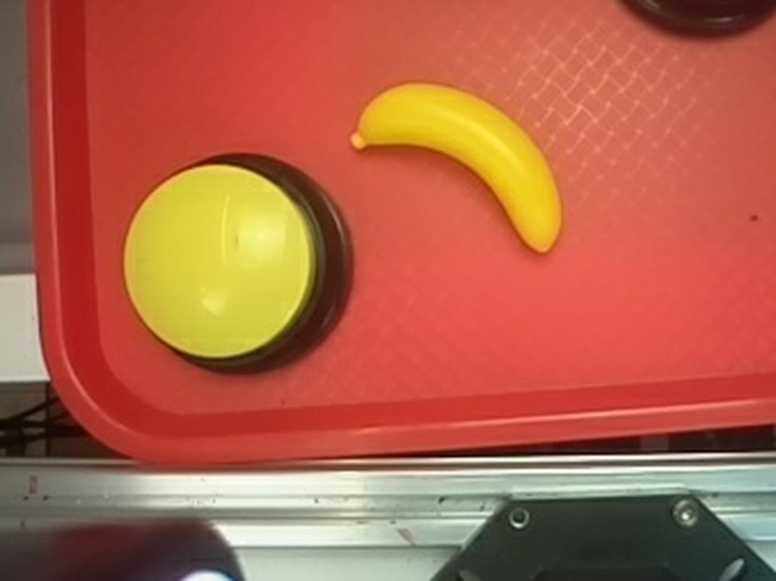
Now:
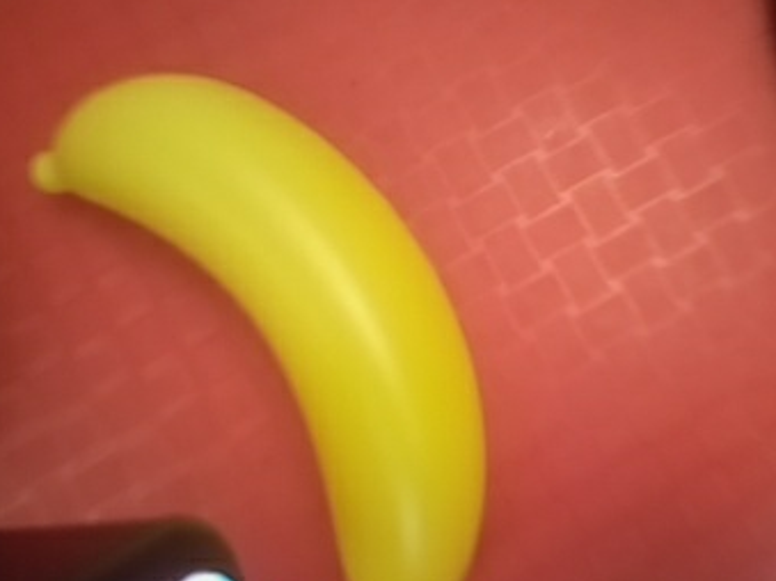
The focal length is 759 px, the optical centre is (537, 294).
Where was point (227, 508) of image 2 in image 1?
[467, 240]
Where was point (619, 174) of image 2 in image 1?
[565, 64]
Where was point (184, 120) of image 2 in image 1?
[408, 101]
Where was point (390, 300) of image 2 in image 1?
[502, 135]
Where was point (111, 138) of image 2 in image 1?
[383, 117]
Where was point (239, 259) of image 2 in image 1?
[447, 140]
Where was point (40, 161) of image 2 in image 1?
[354, 137]
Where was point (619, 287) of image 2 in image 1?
[580, 106]
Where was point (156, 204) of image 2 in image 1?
[409, 134]
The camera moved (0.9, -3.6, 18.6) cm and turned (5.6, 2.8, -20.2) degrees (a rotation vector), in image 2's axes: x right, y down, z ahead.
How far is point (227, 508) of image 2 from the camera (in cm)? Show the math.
In image 1: (467, 240)
Lens distortion: small
With the camera's turn undone = (467, 240) rotated by (-5.6, -2.8, 20.2) degrees = (441, 285)
Shift in y = 285 − 508 = -223 px
Pixels from centre = 285 − 294 = -9 px
Depth = (focal length × move down − pixels from centre × move ahead) ÷ shift = (759 × (-3.6) − (-9) × 18.6) ÷ (-223) = (-2732.4 − (-167.4)) ÷ (-223) = -2565 ÷ (-223) = 11.5 cm
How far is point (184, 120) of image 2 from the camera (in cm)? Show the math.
In image 1: (408, 101)
Lens distortion: too large to triangulate
Estimated depth ≈ 10.1 cm
